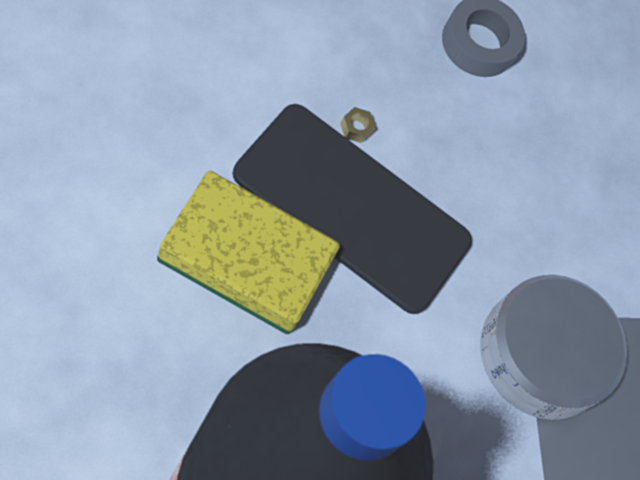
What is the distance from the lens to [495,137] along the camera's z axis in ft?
2.552

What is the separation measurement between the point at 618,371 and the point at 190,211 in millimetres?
274

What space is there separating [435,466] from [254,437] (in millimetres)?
307

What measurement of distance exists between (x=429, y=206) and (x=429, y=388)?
119mm

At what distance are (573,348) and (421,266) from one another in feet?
0.345

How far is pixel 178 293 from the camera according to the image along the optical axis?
68.1cm

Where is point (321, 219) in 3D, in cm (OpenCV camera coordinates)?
(0.1, -1.3, 71.3)

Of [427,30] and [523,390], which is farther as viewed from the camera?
[427,30]

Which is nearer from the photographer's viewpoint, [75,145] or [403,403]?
[403,403]

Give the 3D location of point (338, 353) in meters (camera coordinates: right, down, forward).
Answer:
(0.007, 0.042, 0.420)

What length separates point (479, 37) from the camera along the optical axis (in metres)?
0.808

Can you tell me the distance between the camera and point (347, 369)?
35.2cm

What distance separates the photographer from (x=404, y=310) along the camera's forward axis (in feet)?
2.323

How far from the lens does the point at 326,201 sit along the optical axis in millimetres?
719

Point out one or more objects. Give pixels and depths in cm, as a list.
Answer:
- sponge (247, 252): 67.4 cm
- can (553, 347): 68.5 cm

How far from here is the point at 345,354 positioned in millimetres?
421

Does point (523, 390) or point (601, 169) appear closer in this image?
point (523, 390)

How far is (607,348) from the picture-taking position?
2.275 feet
